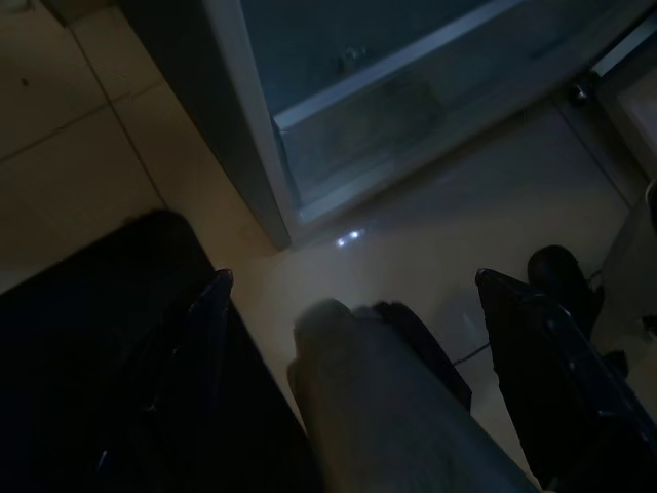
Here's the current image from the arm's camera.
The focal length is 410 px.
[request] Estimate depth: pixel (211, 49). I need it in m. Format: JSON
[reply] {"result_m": 0.153}
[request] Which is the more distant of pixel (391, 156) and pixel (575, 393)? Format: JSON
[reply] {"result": "pixel (391, 156)"}
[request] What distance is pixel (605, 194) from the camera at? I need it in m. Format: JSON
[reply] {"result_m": 0.606}
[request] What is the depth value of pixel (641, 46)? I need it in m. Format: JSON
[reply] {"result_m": 0.509}
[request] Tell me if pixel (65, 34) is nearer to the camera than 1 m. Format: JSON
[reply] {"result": true}
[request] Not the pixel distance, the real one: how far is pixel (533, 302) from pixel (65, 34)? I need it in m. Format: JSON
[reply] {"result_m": 0.805}
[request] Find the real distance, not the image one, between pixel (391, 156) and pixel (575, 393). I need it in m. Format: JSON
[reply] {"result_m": 0.472}
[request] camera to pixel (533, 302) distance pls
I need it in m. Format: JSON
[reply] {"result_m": 0.086}
